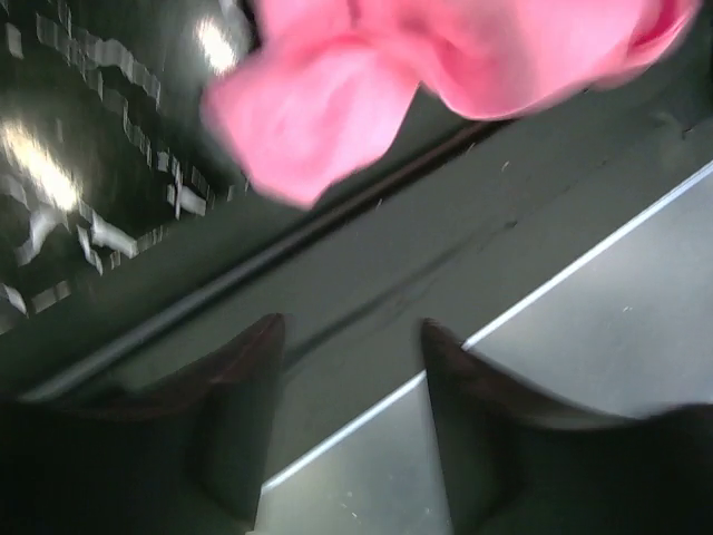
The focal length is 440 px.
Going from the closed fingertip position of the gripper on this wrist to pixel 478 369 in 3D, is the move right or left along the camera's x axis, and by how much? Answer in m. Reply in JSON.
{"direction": "right", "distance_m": 0.029}

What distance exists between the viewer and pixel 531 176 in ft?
0.860

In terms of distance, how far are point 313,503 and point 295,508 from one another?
0.041ft

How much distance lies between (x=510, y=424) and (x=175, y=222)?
166mm

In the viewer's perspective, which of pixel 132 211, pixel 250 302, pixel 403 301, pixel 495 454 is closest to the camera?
pixel 495 454

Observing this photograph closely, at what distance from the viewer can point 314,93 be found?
170 millimetres

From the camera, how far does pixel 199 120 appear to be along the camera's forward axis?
177 millimetres

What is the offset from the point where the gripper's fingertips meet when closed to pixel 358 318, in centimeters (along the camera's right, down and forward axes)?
(0.2, 0.7, 9.8)

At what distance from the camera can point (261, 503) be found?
0.268 meters

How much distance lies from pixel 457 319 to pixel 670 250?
21.7 centimetres

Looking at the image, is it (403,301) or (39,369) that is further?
(403,301)

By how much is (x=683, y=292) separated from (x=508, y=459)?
42.7 centimetres

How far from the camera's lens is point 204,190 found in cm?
18.8

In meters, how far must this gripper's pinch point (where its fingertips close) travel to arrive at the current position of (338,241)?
0.084

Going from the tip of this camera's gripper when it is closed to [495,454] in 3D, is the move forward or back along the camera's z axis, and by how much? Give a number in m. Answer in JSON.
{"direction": "back", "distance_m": 0.076}

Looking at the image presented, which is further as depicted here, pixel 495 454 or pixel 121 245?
pixel 121 245

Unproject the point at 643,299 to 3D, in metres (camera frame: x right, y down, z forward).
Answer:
(0.244, 0.024, 0.368)

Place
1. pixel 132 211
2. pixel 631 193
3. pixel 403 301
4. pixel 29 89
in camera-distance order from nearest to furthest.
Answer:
pixel 29 89 < pixel 132 211 < pixel 403 301 < pixel 631 193

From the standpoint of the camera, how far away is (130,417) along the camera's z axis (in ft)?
0.207

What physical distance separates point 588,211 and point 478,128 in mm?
114

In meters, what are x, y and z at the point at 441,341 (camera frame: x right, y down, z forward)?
(0.023, 0.020, 0.122)

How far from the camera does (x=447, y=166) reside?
235 millimetres

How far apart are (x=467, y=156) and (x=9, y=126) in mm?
203

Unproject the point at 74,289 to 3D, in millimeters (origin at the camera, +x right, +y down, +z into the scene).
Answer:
(-120, 7, 182)

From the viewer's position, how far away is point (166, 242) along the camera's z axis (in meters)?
0.191

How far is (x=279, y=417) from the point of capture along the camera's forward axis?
0.249 m
